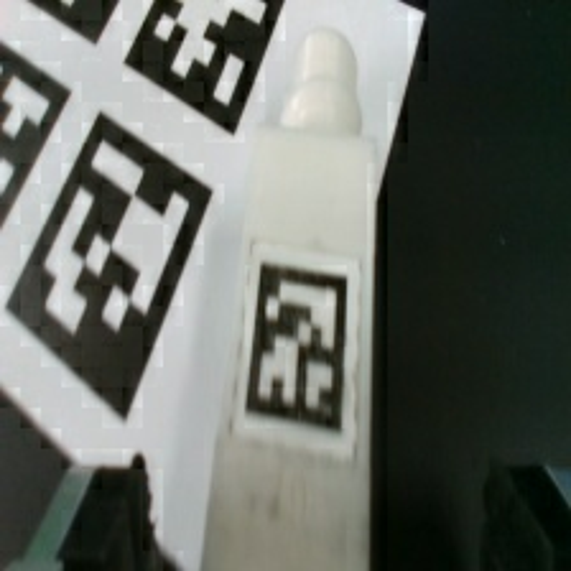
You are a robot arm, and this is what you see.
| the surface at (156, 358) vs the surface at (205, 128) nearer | The surface at (156, 358) |
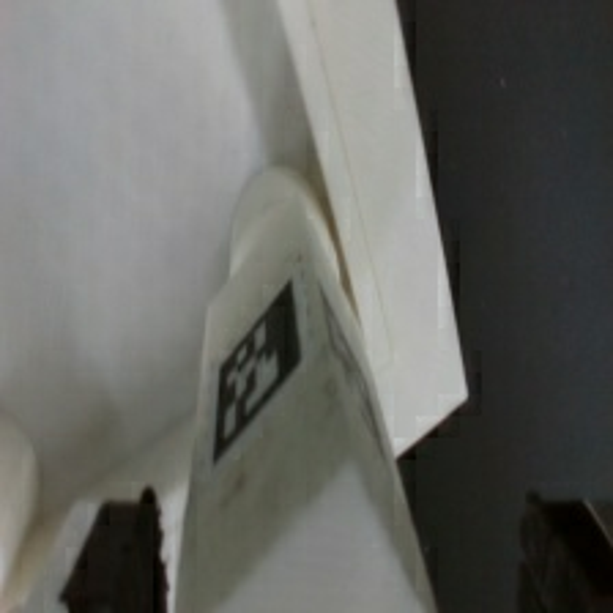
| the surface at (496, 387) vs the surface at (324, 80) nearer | The surface at (324, 80) |
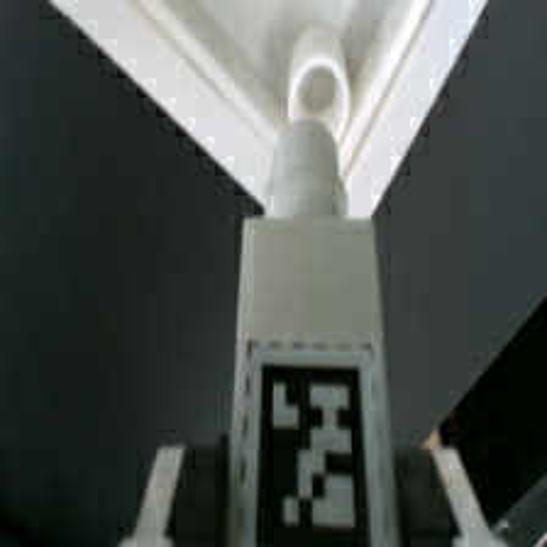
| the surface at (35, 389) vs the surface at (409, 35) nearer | The surface at (409, 35) |
